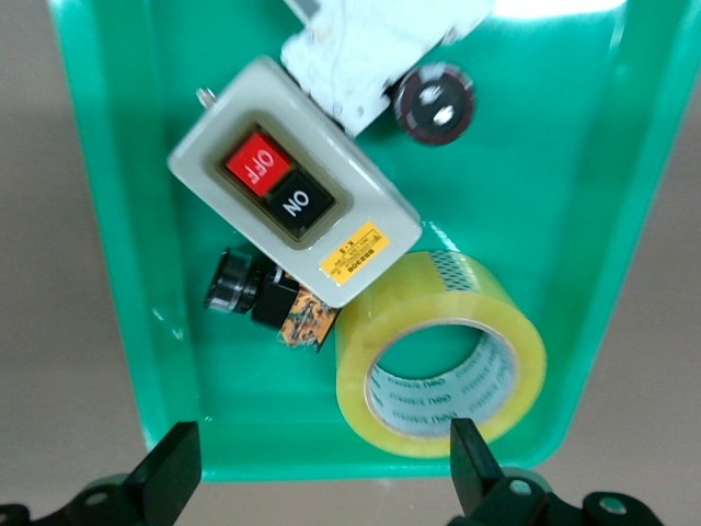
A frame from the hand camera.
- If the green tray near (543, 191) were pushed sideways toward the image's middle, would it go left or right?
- Left
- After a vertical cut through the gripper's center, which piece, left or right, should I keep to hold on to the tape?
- Right
